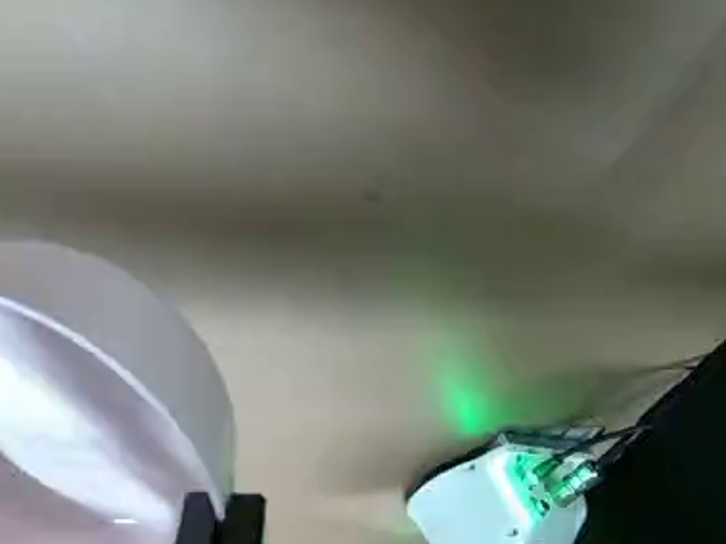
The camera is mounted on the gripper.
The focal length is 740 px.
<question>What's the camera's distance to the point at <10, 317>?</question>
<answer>17 centimeters.</answer>
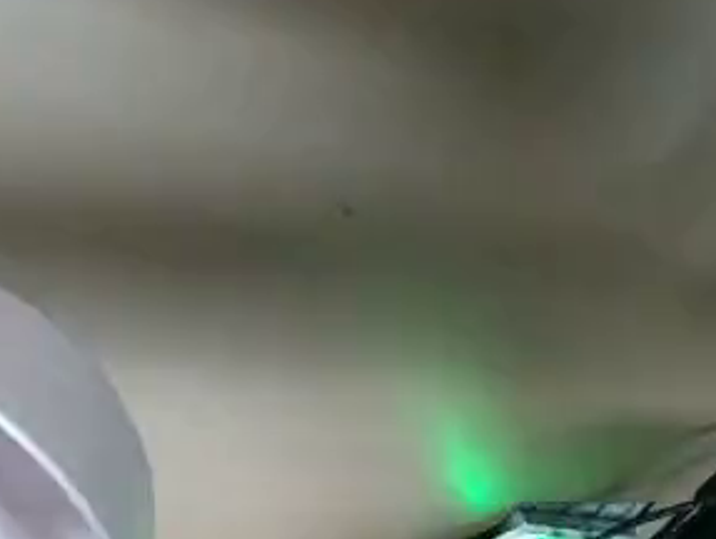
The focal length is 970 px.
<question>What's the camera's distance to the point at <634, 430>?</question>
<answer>80 centimeters.</answer>
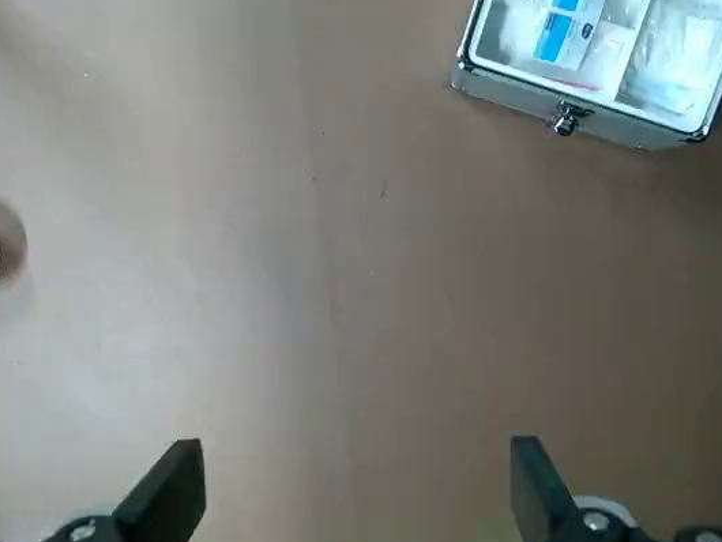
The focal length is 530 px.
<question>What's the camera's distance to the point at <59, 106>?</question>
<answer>66 centimeters.</answer>
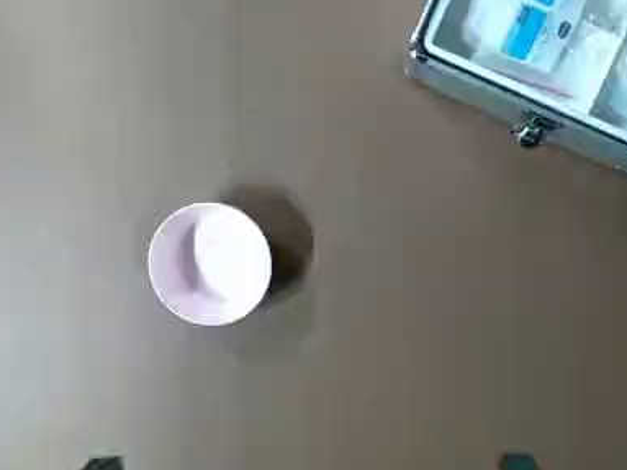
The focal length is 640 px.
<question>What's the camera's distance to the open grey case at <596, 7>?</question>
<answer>49 centimeters.</answer>
